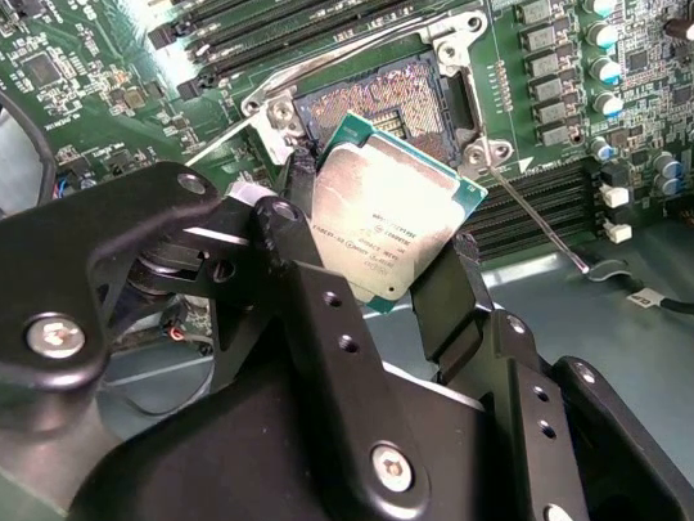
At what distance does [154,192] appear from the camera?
97mm

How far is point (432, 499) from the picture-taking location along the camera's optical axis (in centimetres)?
7.1

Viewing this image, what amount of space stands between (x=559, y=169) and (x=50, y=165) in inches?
8.68

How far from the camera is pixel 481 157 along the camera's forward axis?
8.64 inches

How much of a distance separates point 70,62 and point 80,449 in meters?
0.189

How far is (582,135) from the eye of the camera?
21.8 cm

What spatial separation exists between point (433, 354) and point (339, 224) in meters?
0.043

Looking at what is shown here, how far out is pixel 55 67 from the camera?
20.1 centimetres

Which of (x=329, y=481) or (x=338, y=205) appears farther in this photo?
(x=338, y=205)

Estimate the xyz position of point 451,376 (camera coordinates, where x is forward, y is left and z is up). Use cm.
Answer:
(12.1, -2.5, -2.7)

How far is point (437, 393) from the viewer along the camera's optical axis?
0.307ft

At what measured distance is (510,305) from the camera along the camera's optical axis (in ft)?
0.805

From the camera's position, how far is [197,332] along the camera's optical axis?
28.4 centimetres

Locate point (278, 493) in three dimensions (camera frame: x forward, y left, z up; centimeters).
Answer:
(6.2, 0.8, -2.8)

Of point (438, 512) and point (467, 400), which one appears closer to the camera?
point (438, 512)

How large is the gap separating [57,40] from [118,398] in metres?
0.189

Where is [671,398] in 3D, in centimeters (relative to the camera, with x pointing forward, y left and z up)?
(18.3, -11.6, -4.9)

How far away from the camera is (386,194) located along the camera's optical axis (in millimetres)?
141

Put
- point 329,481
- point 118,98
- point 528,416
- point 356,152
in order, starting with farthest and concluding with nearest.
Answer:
point 118,98 → point 356,152 → point 528,416 → point 329,481

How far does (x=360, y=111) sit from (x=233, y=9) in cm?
6.2

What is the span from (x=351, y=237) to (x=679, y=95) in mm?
163

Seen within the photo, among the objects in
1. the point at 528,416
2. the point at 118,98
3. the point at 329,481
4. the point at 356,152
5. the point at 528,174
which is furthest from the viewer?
the point at 528,174

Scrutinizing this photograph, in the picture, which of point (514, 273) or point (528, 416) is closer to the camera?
point (528, 416)
